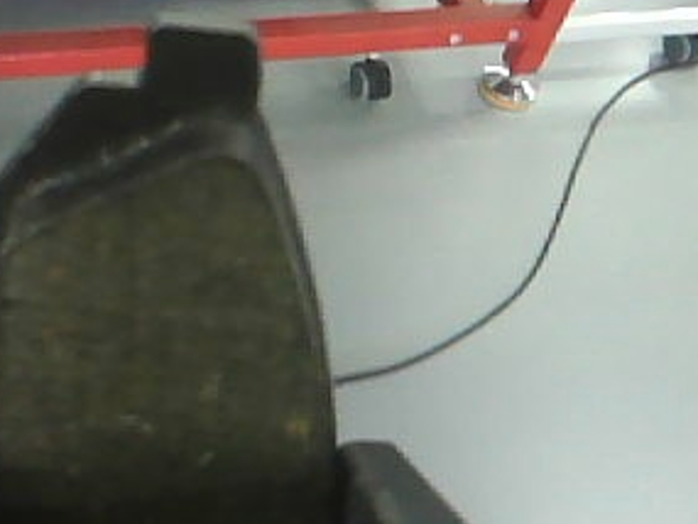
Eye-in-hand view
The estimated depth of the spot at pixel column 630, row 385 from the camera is 155 centimeters.
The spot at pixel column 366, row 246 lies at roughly 157 centimeters from the camera.
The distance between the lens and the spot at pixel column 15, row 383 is 11 centimeters.
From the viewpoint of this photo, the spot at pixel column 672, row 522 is 143 centimeters away.
